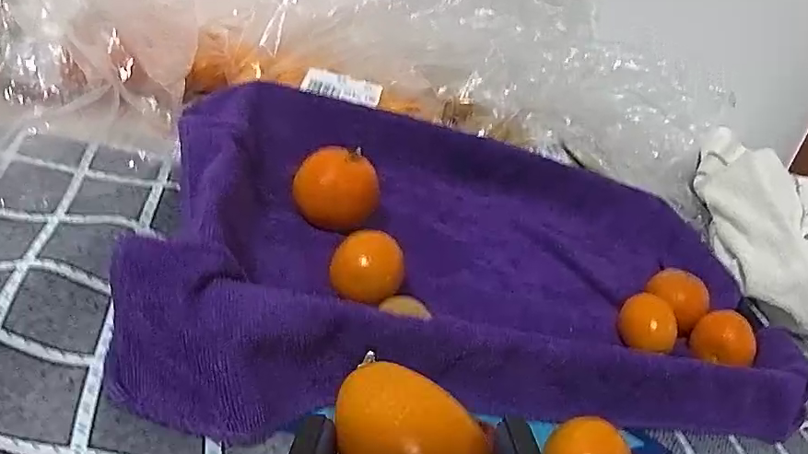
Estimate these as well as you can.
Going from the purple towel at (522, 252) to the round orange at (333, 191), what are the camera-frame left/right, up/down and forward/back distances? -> left 103 millimeters, up 25 millimeters and back 70 millimeters
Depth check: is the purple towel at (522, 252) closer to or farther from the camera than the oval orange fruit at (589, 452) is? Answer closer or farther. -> farther
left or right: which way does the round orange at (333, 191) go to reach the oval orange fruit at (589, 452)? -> right
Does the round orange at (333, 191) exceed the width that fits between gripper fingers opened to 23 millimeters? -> yes
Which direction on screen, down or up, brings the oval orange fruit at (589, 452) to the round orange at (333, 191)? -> up
